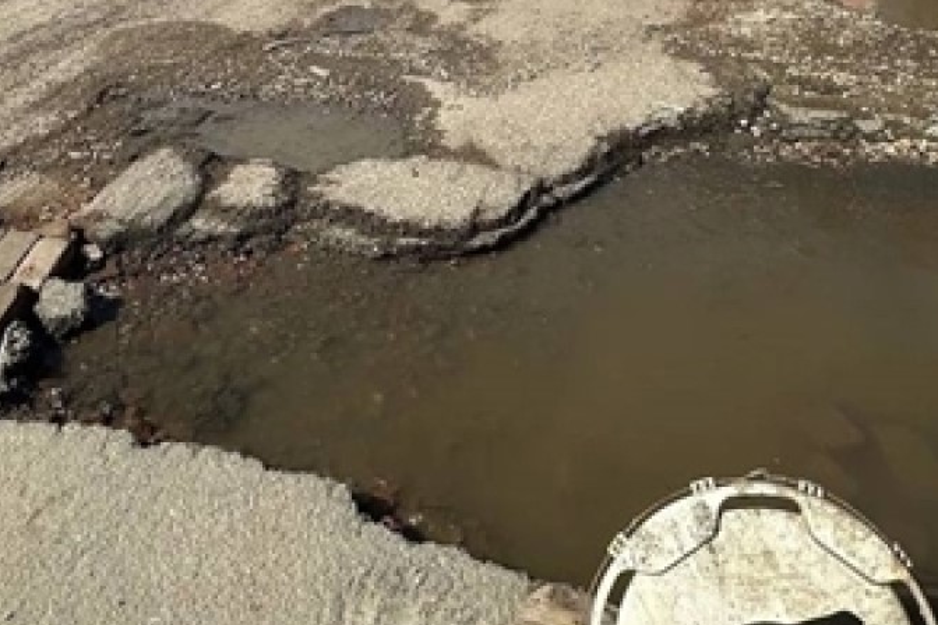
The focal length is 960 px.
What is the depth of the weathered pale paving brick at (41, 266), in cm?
364.5
